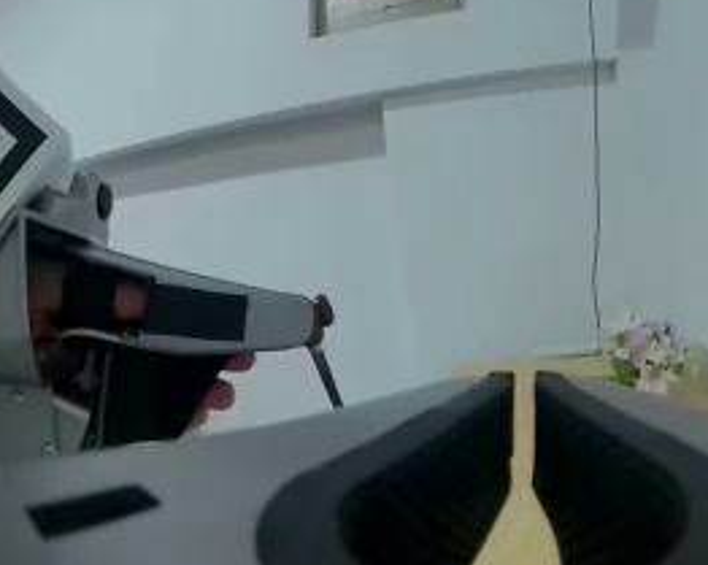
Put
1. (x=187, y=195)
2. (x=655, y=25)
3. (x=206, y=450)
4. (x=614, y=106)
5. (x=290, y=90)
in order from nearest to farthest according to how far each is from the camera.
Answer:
(x=206, y=450), (x=655, y=25), (x=614, y=106), (x=290, y=90), (x=187, y=195)

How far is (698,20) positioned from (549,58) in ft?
1.30

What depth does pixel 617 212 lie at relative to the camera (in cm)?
85.3

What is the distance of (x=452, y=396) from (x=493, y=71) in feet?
3.26

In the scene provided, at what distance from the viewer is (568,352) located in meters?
1.00

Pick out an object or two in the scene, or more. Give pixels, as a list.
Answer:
- spoon (317,355)

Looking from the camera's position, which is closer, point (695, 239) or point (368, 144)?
point (695, 239)

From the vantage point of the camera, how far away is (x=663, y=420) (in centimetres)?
6.8

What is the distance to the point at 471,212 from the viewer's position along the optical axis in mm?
1030

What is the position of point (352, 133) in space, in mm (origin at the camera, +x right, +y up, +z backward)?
(-20, 431, -1192)

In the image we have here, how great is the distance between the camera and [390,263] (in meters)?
1.23

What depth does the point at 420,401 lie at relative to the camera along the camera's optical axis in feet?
0.32

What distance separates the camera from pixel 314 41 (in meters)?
1.09

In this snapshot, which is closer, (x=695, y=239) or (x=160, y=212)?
(x=695, y=239)

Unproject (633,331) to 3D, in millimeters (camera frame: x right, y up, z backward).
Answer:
(435, -101, -566)

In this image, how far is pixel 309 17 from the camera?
1098 mm

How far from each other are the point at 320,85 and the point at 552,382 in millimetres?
1165

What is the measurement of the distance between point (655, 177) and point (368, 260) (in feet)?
2.75
